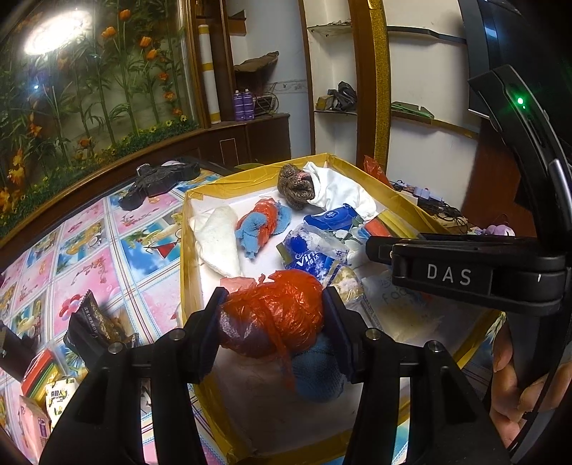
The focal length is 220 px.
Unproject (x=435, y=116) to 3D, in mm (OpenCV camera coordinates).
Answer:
(788, -576, 748)

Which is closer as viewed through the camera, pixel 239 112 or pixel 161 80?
pixel 161 80

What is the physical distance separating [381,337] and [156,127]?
4.757ft

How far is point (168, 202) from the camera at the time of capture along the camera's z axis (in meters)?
0.376

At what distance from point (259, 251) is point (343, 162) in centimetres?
18.8

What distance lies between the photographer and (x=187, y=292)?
15.5 cm

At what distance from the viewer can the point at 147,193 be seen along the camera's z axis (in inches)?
15.81

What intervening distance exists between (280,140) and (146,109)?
38.05 inches

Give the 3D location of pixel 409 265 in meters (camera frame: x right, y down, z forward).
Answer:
(0.078, 0.018, 0.110)

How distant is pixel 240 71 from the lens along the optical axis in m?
1.163

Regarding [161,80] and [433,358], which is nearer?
[433,358]

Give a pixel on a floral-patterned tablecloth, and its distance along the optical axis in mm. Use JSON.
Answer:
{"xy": [89, 258], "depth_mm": 262}

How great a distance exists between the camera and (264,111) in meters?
1.399

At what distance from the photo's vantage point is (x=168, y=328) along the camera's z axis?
170 millimetres

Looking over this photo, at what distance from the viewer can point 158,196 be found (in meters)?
0.407

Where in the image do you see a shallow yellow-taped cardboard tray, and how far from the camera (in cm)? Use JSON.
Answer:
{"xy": [186, 250], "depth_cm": 19.4}

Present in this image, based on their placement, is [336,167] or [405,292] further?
[336,167]

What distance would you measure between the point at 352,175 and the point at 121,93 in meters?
1.352

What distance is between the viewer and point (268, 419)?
0.106m
